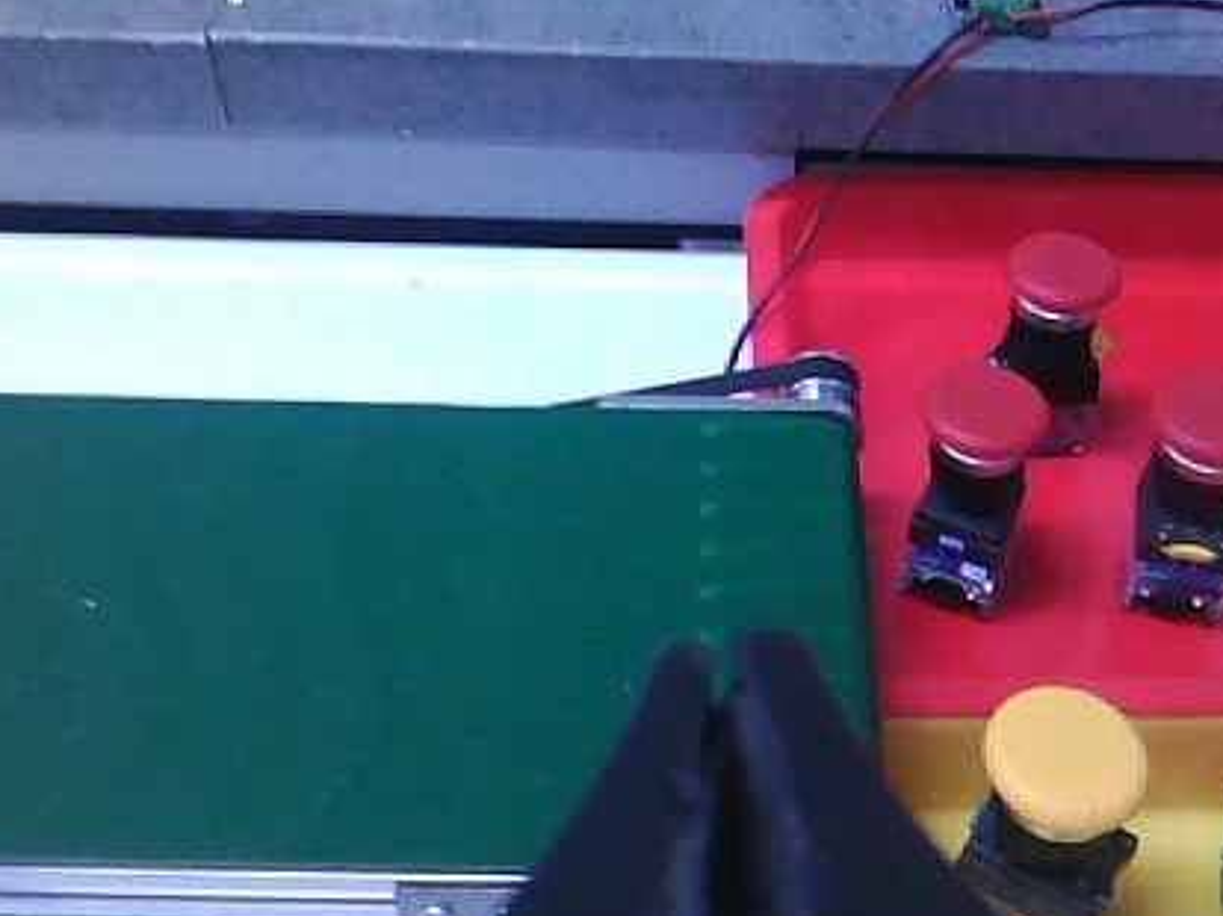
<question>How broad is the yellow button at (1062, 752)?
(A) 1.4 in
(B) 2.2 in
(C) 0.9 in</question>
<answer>A</answer>
